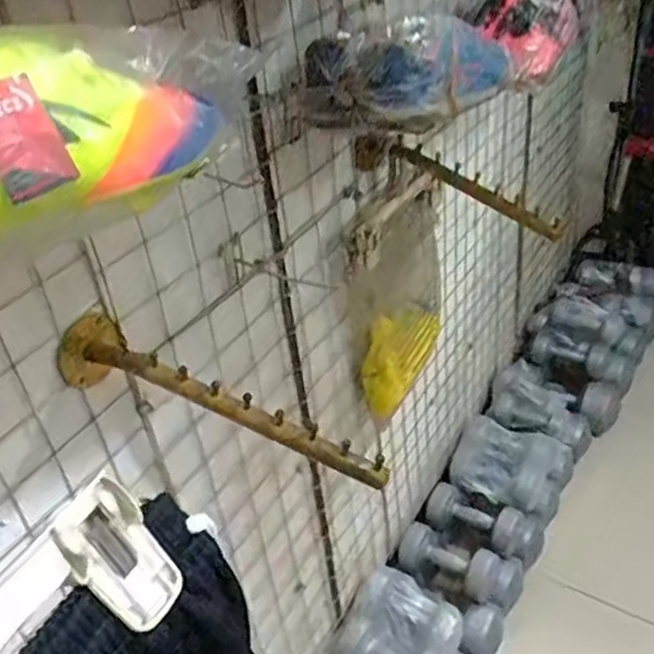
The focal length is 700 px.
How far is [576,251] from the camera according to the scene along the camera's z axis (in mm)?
2219

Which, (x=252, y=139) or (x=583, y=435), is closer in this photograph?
(x=252, y=139)

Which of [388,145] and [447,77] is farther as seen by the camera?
[388,145]

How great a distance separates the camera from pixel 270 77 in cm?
76.4

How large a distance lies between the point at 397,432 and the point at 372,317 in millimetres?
376

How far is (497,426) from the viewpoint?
5.437 feet

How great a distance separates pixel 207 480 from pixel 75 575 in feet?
1.903

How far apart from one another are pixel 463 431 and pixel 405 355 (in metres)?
0.568

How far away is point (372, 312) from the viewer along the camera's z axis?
103.9 cm

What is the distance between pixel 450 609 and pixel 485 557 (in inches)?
4.86

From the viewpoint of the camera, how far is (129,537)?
0.296 m

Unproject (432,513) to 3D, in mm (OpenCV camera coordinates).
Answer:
(224, 396, 1493)

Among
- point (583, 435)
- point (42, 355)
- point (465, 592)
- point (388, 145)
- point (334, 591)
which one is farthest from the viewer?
point (583, 435)

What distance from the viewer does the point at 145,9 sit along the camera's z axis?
0.595 m

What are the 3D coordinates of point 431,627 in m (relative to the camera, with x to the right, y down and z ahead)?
(0.191, 0.550, 1.292)

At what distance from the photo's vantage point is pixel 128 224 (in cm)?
62.4

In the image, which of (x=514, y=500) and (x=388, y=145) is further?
(x=514, y=500)

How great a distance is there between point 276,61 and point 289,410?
44.7 cm

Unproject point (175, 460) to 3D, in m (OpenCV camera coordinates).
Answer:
(-0.174, 0.152, 0.805)

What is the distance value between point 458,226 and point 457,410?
1.491ft

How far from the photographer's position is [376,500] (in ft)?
4.323

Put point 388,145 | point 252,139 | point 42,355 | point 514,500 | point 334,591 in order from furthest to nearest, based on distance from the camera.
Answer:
point 514,500
point 334,591
point 388,145
point 252,139
point 42,355

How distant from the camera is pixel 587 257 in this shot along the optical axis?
2200 millimetres
